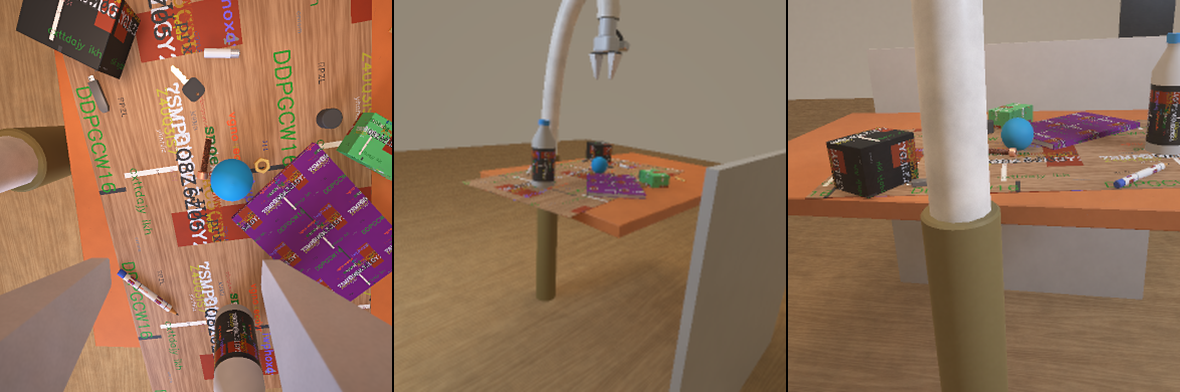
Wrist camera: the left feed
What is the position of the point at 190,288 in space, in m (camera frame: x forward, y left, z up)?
(0.457, 0.008, -0.151)

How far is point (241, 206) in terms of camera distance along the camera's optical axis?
16.28 inches

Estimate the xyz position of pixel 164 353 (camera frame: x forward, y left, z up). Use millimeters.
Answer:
(496, 54, -278)

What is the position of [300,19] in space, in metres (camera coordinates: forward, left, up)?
(0.345, -0.129, 0.216)

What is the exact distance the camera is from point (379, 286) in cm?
43.1

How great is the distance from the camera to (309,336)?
0.051m

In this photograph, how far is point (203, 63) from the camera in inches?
14.45

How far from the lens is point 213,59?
14.36 inches

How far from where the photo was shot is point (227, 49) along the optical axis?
354 millimetres

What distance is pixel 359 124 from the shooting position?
0.354 meters

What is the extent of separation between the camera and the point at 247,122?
1.252 ft

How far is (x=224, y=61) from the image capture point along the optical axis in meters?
0.364
